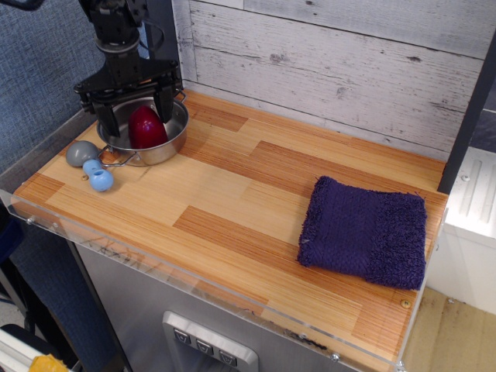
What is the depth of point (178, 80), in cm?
48.2
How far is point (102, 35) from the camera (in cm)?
40.8
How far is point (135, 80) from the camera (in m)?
0.452
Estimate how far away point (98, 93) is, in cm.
45.9
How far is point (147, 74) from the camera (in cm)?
46.0
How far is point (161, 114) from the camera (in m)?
0.506
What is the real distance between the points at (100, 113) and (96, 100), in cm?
1.3
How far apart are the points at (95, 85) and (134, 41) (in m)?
0.063
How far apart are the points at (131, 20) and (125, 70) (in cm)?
5.0
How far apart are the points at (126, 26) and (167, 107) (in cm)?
10.7
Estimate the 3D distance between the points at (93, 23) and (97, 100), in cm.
7.5
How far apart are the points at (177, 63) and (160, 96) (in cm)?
3.7
